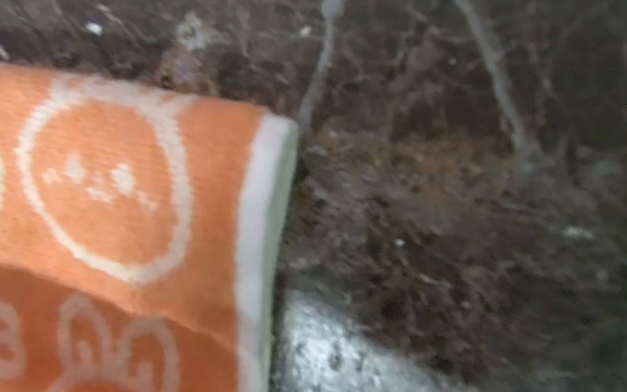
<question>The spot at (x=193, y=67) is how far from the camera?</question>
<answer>116 mm.</answer>
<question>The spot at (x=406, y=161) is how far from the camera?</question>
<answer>114 mm.</answer>
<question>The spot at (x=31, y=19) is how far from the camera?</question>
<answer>119 mm.</answer>
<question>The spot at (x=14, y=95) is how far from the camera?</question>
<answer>103 mm.</answer>
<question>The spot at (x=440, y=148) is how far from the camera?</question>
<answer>113 mm.</answer>
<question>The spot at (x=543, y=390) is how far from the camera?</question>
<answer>121 mm.</answer>
